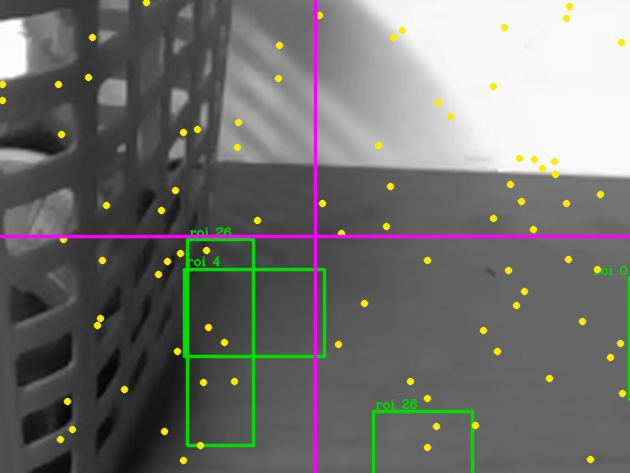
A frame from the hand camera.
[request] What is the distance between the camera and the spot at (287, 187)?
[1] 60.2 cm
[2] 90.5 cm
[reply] 1
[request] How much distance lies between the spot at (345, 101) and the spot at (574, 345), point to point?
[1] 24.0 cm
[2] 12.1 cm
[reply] 1
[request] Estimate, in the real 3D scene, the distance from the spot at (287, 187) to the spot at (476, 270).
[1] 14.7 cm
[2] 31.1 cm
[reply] 1
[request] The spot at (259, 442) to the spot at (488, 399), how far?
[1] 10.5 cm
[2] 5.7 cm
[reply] 1
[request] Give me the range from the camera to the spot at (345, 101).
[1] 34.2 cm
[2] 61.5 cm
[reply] 2
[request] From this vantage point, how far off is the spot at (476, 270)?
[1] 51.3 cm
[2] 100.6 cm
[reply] 1
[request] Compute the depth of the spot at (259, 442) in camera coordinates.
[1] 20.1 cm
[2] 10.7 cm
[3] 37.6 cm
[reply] 3
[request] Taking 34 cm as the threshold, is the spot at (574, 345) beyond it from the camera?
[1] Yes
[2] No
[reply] 1
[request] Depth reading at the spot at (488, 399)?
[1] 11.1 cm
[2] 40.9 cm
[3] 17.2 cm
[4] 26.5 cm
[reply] 2
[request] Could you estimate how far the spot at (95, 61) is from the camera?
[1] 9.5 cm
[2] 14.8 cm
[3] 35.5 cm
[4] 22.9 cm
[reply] 4
